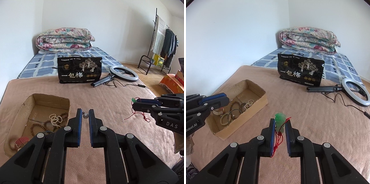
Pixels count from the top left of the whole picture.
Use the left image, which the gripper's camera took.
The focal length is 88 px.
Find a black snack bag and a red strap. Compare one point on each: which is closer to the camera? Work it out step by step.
Black snack bag: at (79, 71), depth: about 45.6 cm
Red strap: at (20, 141), depth: about 15.4 cm
Depths: 15.4 < 45.6
Closer: red strap
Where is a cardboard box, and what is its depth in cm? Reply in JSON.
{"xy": [50, 97], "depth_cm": 31.2}
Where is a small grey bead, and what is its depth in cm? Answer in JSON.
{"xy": [85, 115], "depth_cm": 12.5}
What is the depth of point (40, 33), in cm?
103.1
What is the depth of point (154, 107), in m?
0.111
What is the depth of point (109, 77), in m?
0.541
